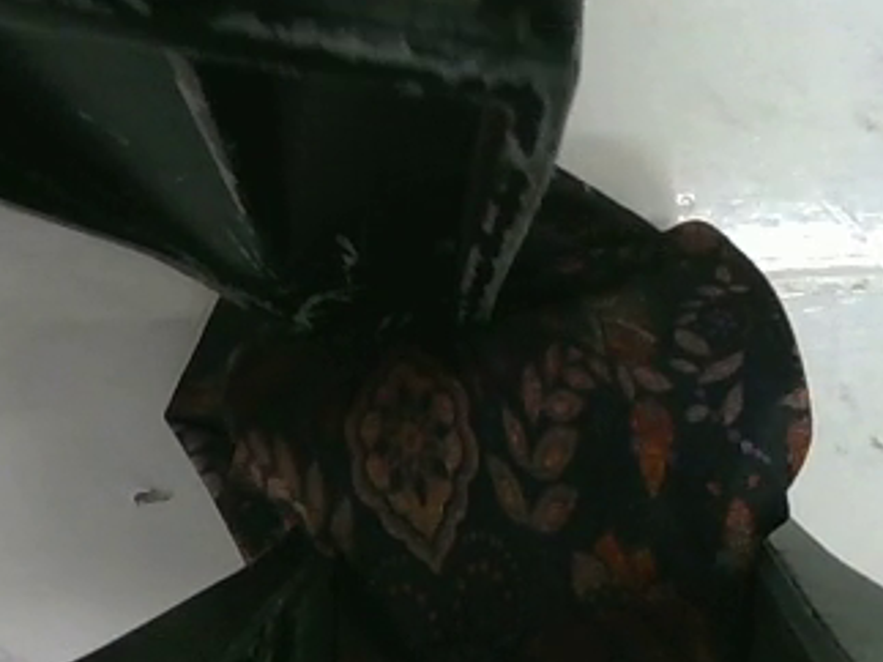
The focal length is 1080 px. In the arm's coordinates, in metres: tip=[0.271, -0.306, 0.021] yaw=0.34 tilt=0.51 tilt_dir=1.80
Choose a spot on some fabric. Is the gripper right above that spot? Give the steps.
Fabric: pixel (537, 493)
Spot straight below the gripper: (546, 493)
Error right in the picture ~ -0.003 m
Error up in the picture ~ 0.020 m
Picture right, in the arm's axes = (cos(yaw), sin(yaw)) = (cos(0.34), sin(0.34)) = (0.943, 0.333)
Picture up, in the arm's axes = (-sin(yaw), cos(yaw)) = (-0.333, 0.943)
Move = error right * picture right + error up * picture up = -0.003 * (0.943, 0.333) + 0.020 * (-0.333, 0.943) = (-0.009, 0.018) m
Target = tip + move = (0.271, -0.306) + (-0.009, 0.018) = (0.262, -0.288) m
Length of the move = sqrt((-0.009)**2 + 0.018**2) = 0.02012 m
Lined up (within 0.02 m)? 0.02012 >= 0.02, so no
